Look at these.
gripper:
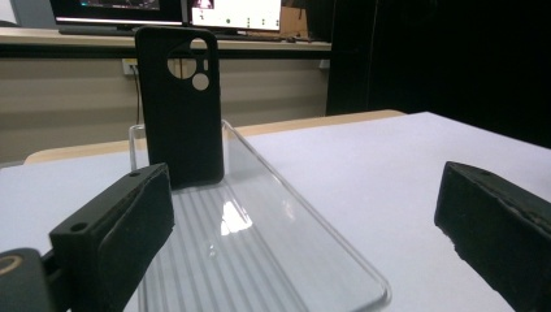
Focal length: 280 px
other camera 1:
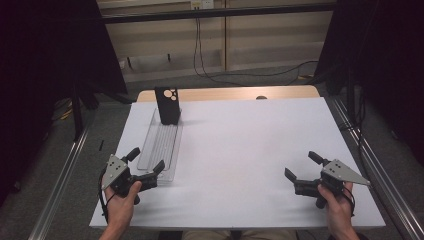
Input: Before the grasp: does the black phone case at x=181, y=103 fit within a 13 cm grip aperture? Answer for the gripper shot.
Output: yes
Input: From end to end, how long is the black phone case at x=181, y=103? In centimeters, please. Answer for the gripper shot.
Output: 16.4
